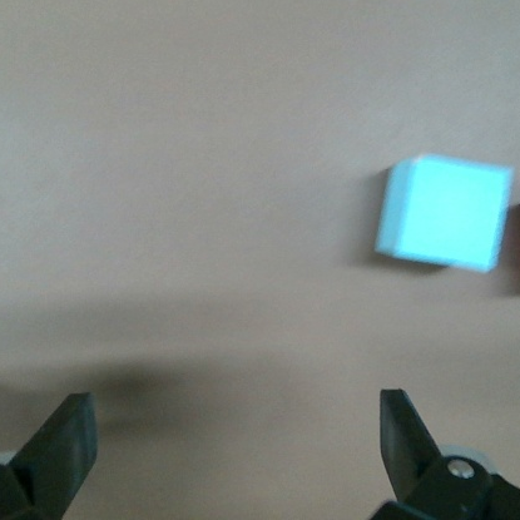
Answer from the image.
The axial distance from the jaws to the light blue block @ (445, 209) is 0.131 meters.
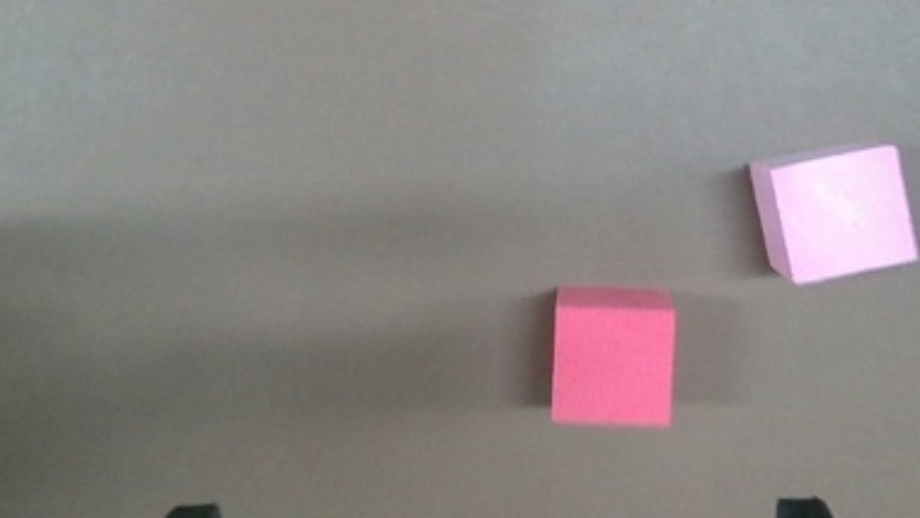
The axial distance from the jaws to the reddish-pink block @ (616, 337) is 0.300 meters.
